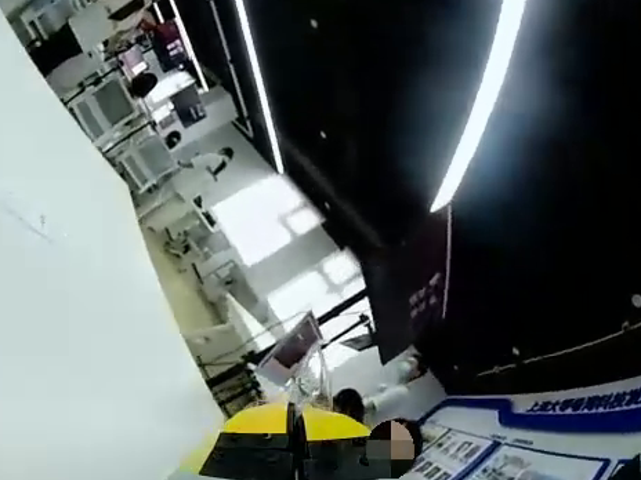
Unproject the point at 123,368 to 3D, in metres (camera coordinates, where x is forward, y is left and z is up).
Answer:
(0.344, 0.303, -0.195)

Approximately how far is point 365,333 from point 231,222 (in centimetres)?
420.7

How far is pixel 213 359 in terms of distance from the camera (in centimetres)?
282.3

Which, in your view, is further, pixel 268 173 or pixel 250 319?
pixel 268 173

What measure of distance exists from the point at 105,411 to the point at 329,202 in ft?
15.85

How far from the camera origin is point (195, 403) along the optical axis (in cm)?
50.5

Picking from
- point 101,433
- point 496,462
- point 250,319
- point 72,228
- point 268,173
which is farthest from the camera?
point 268,173

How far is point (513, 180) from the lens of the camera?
1868mm

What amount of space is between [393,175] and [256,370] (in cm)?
292.5

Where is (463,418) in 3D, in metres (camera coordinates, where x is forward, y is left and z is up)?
(2.677, -1.754, -2.037)

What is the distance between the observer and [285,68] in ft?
11.57

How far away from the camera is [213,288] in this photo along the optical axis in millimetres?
4678

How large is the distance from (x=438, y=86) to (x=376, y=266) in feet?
6.54

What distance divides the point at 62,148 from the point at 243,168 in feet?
18.78

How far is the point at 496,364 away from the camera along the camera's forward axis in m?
2.87

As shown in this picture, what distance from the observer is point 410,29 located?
1.80m

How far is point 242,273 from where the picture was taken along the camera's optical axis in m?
4.84

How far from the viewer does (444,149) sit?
240.7cm

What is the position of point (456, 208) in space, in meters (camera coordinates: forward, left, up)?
(2.574, -1.300, 0.317)

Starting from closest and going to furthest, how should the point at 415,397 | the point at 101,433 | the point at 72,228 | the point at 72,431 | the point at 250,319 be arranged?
the point at 72,431 → the point at 101,433 → the point at 72,228 → the point at 250,319 → the point at 415,397

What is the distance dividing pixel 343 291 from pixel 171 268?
2.79 metres

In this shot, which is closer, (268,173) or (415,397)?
(415,397)

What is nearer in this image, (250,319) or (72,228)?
(72,228)
